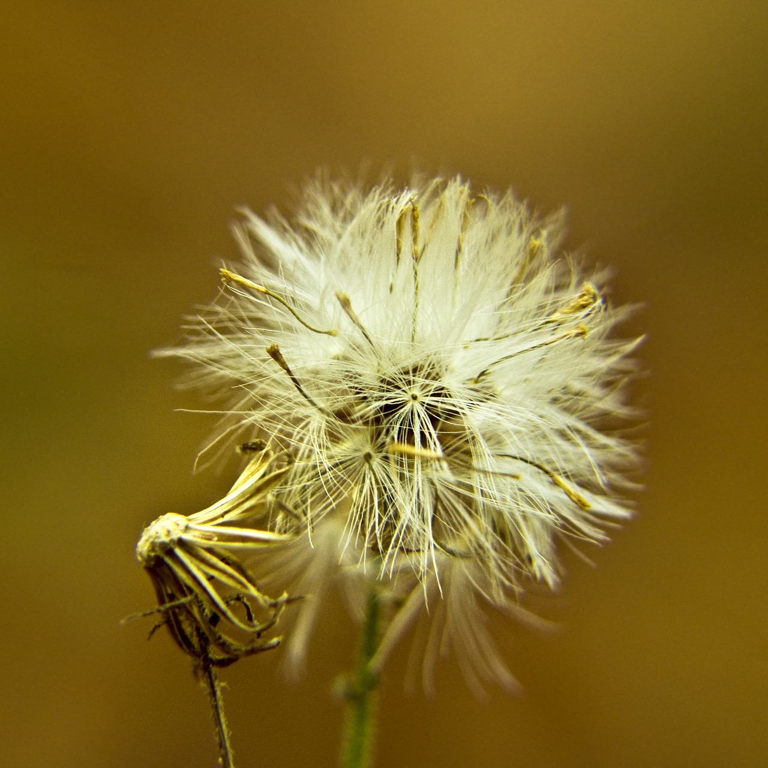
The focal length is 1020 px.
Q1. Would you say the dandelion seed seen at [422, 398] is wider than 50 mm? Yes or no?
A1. no

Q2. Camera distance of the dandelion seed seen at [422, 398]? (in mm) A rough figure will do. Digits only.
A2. 46

